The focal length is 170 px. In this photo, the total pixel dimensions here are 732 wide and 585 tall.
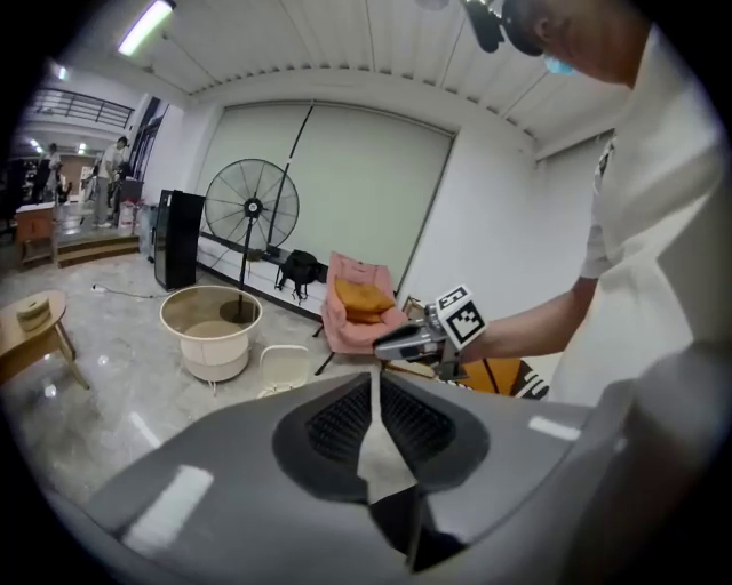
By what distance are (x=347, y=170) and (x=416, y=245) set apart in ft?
3.850

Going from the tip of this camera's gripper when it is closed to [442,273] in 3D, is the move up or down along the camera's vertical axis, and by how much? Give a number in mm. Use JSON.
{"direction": "up", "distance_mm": 216}

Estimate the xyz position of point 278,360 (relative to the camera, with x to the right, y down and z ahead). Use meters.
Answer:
(-0.327, 0.260, 0.562)

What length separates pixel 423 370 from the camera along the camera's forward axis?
156.0cm

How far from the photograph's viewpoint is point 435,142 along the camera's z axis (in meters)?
1.572

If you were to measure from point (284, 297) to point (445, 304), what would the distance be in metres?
1.964

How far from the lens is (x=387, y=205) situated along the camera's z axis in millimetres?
1797

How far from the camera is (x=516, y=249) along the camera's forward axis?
60.43 inches

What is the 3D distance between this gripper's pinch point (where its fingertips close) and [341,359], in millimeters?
1528

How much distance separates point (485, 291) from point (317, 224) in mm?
2037

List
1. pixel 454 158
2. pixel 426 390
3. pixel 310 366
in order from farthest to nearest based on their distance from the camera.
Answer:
pixel 454 158 → pixel 310 366 → pixel 426 390

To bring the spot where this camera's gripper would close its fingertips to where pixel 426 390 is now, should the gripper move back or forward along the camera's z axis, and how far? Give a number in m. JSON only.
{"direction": "back", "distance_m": 0.029}

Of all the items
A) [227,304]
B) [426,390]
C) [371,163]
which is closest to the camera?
[426,390]

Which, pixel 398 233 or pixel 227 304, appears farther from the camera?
pixel 398 233

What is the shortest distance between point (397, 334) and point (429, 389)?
10.07 inches

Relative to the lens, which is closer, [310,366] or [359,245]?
[310,366]

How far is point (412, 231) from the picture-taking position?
72.27 inches

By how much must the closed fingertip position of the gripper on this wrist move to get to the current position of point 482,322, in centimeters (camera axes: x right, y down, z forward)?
(17.1, -0.1, 13.1)

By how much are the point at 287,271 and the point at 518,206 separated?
270.6cm

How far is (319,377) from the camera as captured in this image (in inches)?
47.99

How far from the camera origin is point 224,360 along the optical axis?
0.778m

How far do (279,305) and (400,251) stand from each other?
5.110ft

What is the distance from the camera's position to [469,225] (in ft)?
5.165

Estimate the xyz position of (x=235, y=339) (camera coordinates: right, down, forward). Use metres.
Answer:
(-0.677, 0.258, 0.733)

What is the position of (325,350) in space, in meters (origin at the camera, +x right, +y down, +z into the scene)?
(-0.397, 0.567, 1.528)

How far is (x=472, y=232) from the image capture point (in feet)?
5.184
